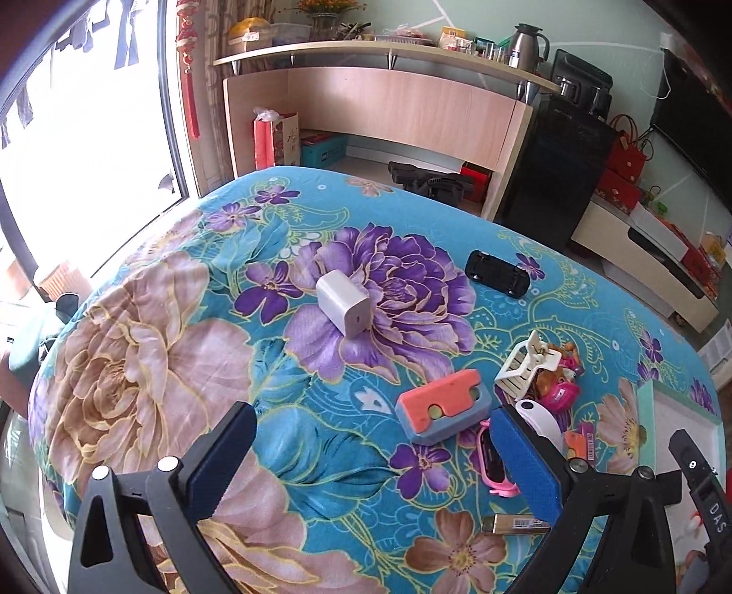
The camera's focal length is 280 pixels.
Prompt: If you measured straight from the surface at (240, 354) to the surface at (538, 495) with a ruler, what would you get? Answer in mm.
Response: 221

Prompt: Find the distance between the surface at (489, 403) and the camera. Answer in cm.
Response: 19.2

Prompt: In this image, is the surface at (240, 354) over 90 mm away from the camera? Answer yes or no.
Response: Yes.

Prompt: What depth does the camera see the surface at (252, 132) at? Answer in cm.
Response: 107.8

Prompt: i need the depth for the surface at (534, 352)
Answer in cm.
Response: 19.7

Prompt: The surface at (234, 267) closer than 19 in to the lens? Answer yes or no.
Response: Yes.

